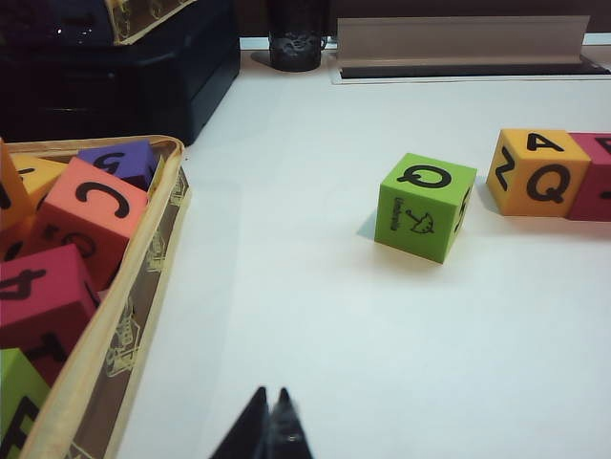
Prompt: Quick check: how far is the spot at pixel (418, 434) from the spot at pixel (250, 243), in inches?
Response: 6.7

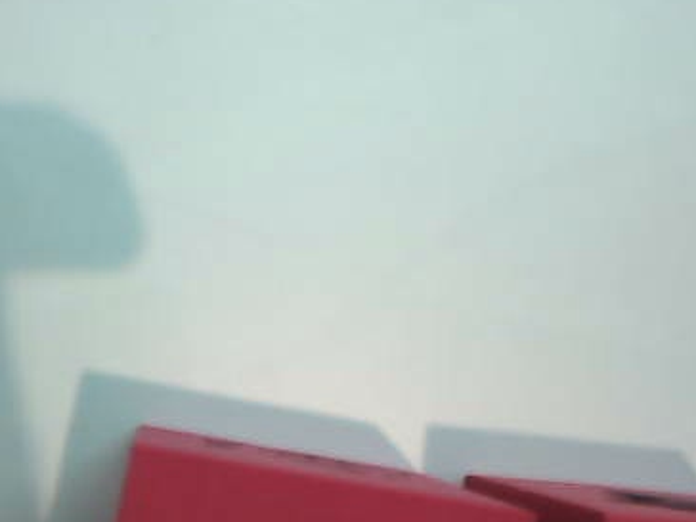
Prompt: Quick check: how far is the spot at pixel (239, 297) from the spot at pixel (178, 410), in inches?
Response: 0.9

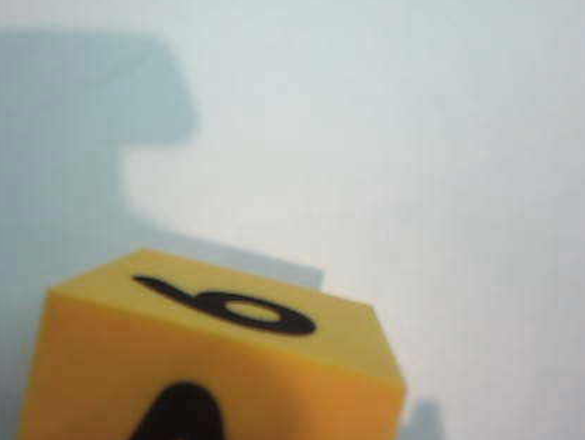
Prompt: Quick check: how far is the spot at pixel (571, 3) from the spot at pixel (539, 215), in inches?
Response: 2.3

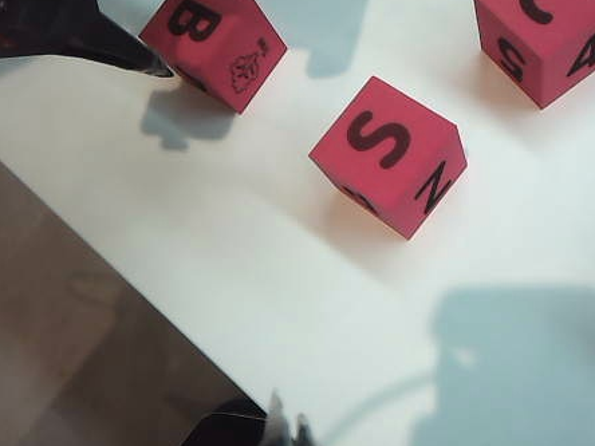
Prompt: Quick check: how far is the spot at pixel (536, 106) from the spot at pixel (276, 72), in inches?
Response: 6.1

